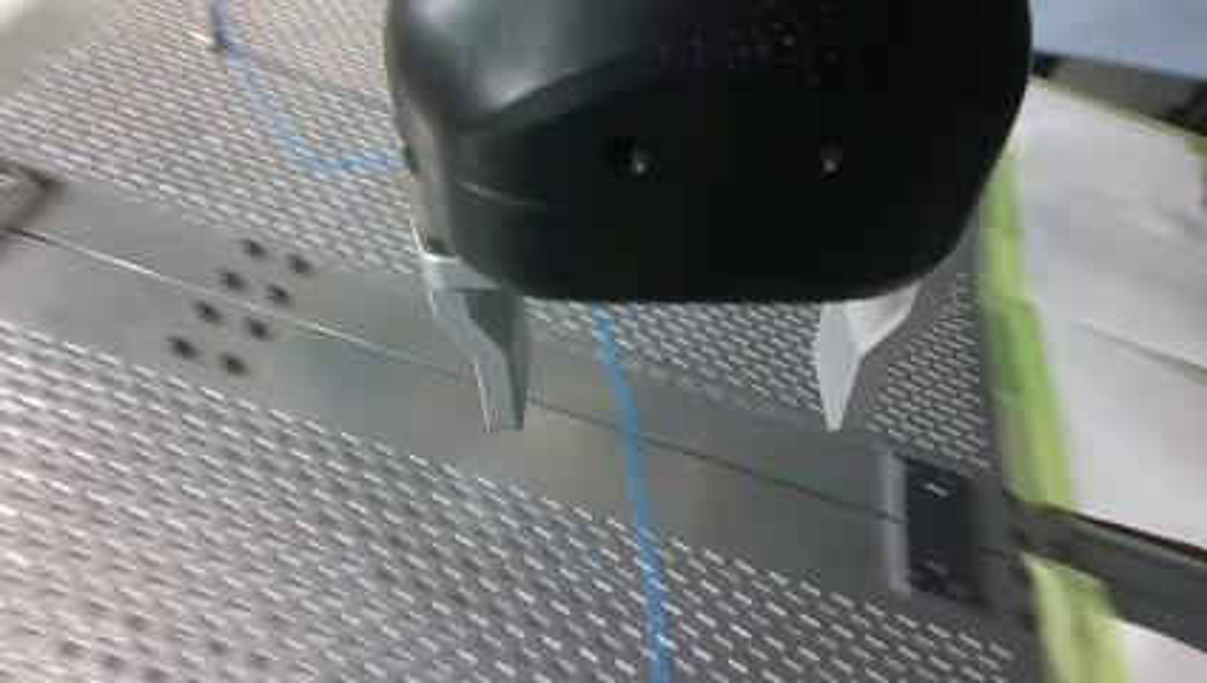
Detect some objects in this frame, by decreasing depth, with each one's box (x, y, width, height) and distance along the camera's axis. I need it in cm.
- blue string: [208, 0, 191, 176], 65.1 cm
- black rectangular plastic part: [905, 461, 80, 148], 56.7 cm
- black rectangular plastic part: [0, 157, 57, 79], 54.3 cm
- green tape strip: [982, 154, 145, 529], 53.8 cm

